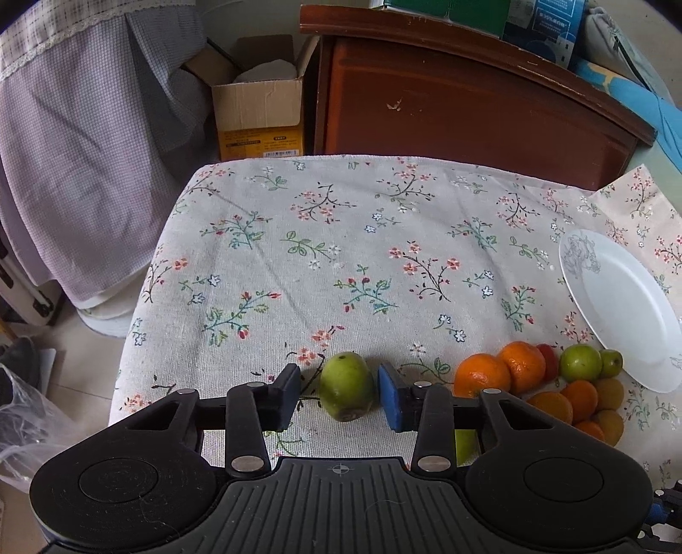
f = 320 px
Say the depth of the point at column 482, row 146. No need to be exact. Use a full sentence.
From the viewpoint of this photo, the point at column 482, row 146 is 31 cm away.

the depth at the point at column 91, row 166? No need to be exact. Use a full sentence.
The photo places the point at column 91, row 166 at a depth of 29 cm.

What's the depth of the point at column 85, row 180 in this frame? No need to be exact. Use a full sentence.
The point at column 85, row 180 sits 30 cm from the camera.

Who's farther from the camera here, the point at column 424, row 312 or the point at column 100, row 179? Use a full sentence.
Between the point at column 424, row 312 and the point at column 100, row 179, the greater distance from the camera belongs to the point at column 100, row 179.

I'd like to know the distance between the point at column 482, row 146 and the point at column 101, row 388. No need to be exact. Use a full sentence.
The straight-line distance between the point at column 482, row 146 and the point at column 101, row 388 is 71 cm.

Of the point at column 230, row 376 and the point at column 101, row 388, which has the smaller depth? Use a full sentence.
Looking at the point at column 230, row 376 and the point at column 101, row 388, the camera sits closer to the point at column 230, row 376.

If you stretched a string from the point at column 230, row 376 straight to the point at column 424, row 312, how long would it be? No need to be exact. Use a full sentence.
Going straight from the point at column 230, row 376 to the point at column 424, row 312 covers 13 cm.

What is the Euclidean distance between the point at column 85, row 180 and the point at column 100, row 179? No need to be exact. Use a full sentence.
The real-world distance between the point at column 85, row 180 and the point at column 100, row 179 is approximately 2 cm.

